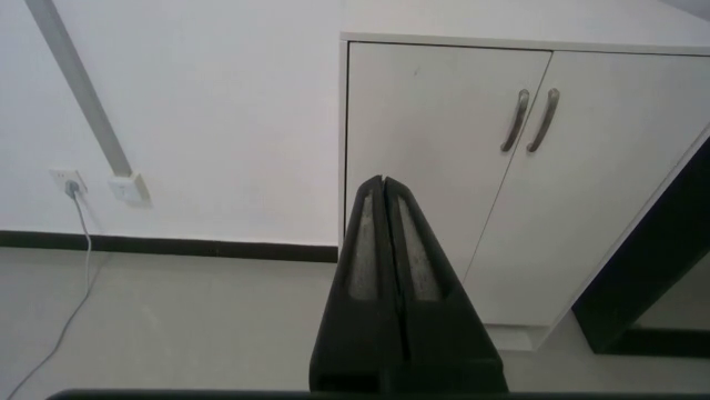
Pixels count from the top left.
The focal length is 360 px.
what depth is the point at (509, 91) at
Use cm. 39.7 centimetres, roughly.
camera to the point at (292, 196) distance pls
Use cm. It's 82.1 centimetres away.
Distance of the point at (270, 267) from the lens, in cm? 93.3 centimetres or so.
